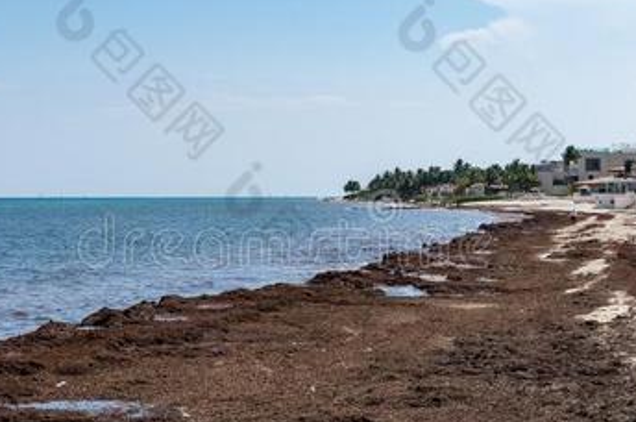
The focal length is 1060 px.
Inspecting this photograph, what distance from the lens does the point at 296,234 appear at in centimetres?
7934

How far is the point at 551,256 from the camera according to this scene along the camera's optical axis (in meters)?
39.7

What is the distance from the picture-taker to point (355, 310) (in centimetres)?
2297

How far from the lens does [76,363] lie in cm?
1532

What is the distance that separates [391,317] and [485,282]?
9.05 metres

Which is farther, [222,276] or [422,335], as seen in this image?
[222,276]

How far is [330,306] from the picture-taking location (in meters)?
23.7

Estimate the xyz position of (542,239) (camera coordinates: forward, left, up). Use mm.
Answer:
(53206, -11237, -1441)

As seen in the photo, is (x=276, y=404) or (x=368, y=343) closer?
(x=276, y=404)

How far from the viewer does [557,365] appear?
1356 centimetres

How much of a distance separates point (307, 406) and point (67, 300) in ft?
62.6

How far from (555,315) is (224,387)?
855cm

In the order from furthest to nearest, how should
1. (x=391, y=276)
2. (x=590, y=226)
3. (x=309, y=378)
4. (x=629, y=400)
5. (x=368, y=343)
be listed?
(x=590, y=226)
(x=391, y=276)
(x=368, y=343)
(x=309, y=378)
(x=629, y=400)

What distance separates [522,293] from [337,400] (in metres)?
14.9

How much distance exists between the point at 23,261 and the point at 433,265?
21444 mm

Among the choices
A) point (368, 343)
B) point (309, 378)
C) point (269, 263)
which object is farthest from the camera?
point (269, 263)

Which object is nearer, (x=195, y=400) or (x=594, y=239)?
(x=195, y=400)

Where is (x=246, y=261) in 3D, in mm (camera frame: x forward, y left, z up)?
(46388, 3122, -2231)

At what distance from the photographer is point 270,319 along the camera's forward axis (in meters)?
20.9

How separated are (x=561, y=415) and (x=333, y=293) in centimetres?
1605

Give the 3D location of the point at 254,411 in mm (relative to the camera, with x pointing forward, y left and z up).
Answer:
(11479, 694, -2183)

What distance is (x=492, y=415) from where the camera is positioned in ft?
34.3

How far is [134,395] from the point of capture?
13.1m
